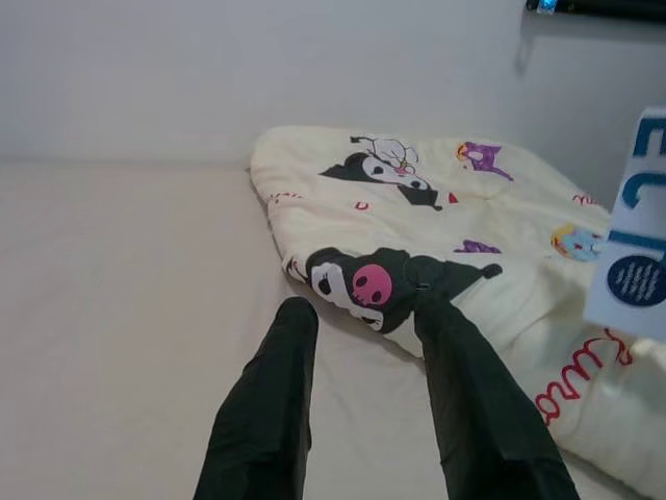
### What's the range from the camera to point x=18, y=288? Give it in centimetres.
45

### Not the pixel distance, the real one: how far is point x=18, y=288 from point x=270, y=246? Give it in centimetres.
28

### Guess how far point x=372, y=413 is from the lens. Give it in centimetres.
36

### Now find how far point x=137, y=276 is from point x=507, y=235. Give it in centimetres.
49

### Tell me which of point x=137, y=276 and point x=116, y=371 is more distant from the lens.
point x=137, y=276

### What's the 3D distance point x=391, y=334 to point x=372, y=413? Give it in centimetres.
8

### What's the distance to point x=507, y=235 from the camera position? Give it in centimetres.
60

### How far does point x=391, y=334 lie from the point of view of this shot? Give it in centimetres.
42

